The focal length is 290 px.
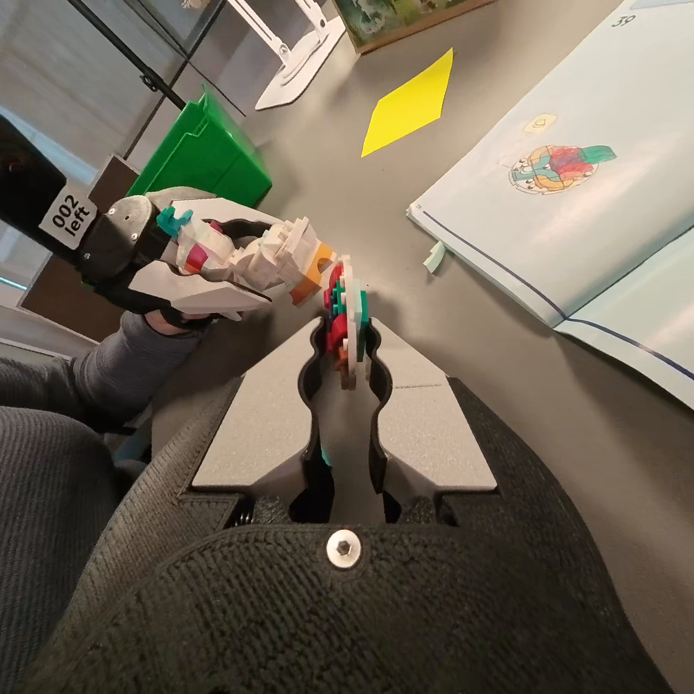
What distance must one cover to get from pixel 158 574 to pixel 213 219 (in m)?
0.20

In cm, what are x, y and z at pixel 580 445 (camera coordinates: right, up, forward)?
(8.4, -3.5, 10.4)

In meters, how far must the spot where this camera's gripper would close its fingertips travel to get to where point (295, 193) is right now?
0.25

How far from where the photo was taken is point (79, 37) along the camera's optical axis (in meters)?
1.83

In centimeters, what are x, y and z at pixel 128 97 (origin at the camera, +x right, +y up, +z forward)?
(-154.6, 176.6, 206.0)

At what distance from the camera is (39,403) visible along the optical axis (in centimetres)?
31.1

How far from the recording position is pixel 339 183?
281 millimetres

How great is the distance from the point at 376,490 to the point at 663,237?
0.15m

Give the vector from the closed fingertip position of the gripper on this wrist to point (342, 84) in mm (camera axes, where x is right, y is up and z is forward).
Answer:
(-6, 321, 218)

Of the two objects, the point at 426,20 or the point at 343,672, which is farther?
the point at 426,20

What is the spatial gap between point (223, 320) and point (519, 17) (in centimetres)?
35.6

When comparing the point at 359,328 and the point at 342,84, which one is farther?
the point at 342,84

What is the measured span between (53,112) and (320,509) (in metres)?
3.16

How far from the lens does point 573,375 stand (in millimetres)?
114

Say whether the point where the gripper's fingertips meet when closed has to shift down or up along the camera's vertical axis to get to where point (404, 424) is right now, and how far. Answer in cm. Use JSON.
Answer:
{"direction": "down", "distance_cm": 3.5}

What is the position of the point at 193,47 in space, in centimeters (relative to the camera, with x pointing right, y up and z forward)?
(-107.4, 209.3, 203.7)

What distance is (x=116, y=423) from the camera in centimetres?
37.6

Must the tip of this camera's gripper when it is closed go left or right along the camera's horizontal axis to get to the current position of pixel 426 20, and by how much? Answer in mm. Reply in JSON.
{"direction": "right", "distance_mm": 78}

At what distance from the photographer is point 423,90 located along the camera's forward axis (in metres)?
0.26

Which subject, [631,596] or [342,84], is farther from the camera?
[342,84]

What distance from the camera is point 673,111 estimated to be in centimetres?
12.2

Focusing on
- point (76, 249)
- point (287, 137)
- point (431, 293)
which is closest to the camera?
point (431, 293)

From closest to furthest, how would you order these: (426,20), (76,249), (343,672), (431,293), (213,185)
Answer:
(343,672) < (431,293) < (76,249) < (426,20) < (213,185)

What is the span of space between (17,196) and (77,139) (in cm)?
294.4

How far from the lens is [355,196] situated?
256mm

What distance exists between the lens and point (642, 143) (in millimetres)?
125

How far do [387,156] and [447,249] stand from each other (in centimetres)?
13.1
